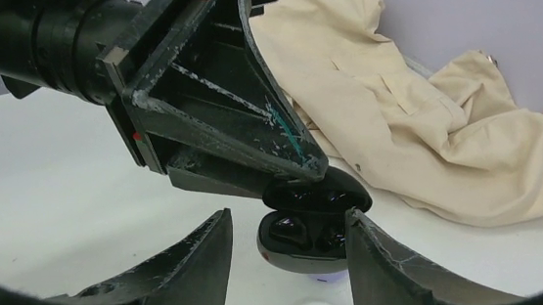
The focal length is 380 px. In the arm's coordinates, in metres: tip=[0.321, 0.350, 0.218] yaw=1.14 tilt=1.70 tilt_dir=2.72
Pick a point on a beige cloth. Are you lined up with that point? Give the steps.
Beige cloth: pixel (446, 142)
Where the gripper would land if lowered vertically: (284, 247)
Error right in the picture ≈ 0.199 m
Error up in the picture ≈ 0.250 m
Picture right, in the arm's axes = (cos(yaw), sin(yaw)) = (cos(1.14), sin(1.14)) = (0.418, 0.909)
Picture up, in the arm's axes = (-sin(yaw), cos(yaw)) = (-0.909, 0.418)
Move = error right · picture right + error up · picture up = 0.199 · (0.418, 0.909) + 0.250 · (-0.909, 0.418) = (-0.144, 0.285) m
Goal = tip + move = (0.321, 0.350) + (-0.144, 0.285) = (0.177, 0.635) m
Length of the move = √((-0.144)² + 0.285²) = 0.319 m
Lined up (within 0.02 m)? 0.319 ≥ 0.02, so no
